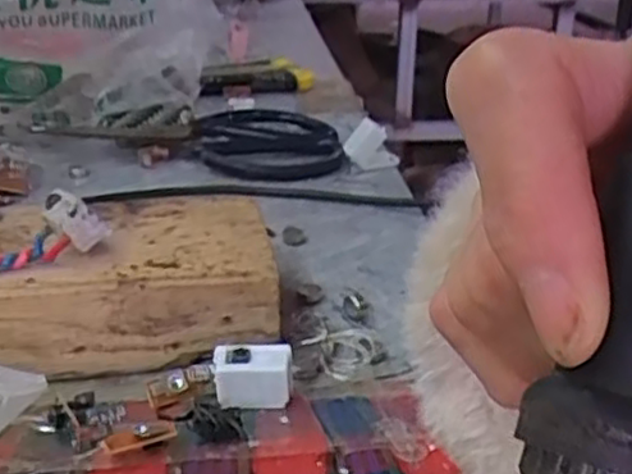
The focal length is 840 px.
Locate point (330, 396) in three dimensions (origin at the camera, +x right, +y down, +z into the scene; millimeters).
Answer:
(5, 57, 296)

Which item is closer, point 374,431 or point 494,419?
point 494,419

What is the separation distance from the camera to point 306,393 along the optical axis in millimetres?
300

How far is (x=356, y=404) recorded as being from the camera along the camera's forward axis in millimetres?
290

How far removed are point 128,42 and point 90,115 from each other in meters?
0.058

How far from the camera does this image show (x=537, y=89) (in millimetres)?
124

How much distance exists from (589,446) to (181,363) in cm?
21.7

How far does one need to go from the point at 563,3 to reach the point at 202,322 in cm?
147.4

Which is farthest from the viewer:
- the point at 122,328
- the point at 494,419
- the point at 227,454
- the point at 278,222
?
the point at 278,222

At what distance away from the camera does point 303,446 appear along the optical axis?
0.267 metres

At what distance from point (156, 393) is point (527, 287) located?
0.190 metres

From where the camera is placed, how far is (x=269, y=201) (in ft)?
1.571

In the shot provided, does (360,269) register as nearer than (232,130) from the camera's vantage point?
Yes

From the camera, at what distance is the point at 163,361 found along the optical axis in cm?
30.9

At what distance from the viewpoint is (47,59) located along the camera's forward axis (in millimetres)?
514

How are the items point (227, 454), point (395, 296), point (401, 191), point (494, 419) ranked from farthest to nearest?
point (401, 191) > point (395, 296) > point (227, 454) > point (494, 419)

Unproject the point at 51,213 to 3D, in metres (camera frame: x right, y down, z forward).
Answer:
(-0.097, -0.009, 0.305)

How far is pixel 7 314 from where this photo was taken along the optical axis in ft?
0.946

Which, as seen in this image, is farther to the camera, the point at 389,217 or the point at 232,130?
the point at 232,130

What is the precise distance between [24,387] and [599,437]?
0.562 ft

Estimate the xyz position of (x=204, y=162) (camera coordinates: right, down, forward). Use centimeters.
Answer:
(-7.0, -4.7, 52.2)

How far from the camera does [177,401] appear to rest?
289 mm

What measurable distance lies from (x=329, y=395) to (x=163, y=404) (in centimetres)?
5.9
